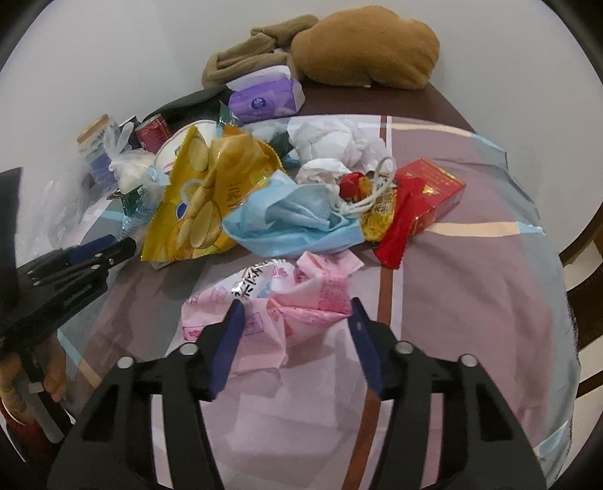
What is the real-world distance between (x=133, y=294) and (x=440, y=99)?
675mm

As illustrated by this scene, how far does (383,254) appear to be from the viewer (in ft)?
0.503

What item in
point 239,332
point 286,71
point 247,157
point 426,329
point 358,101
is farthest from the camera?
point 358,101

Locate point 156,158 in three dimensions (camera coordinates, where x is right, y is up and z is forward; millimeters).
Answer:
(-171, 105, 226)

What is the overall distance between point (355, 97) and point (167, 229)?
1.507 ft

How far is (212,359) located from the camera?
2.79 inches

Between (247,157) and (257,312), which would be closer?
(257,312)

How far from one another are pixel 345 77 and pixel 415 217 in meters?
0.508

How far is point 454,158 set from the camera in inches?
8.83

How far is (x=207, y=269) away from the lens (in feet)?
0.616

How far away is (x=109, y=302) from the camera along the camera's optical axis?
18.3 centimetres

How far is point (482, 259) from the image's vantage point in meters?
0.142

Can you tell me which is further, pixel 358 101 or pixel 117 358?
pixel 358 101

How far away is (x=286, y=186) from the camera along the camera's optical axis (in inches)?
5.39

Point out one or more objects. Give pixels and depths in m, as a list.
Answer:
- yellow foil chip bag (203, 196): 0.144 m
- crumpled light-blue face mask (290, 218): 0.138 m
- flat red cardboard box (433, 192): 0.167 m
- crumpled pink plastic wrapper (271, 301): 0.107 m

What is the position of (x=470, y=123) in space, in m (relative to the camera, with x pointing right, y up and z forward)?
(0.620, 0.440, 0.573)

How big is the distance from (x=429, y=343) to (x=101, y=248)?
283 millimetres

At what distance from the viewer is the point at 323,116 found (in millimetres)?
332
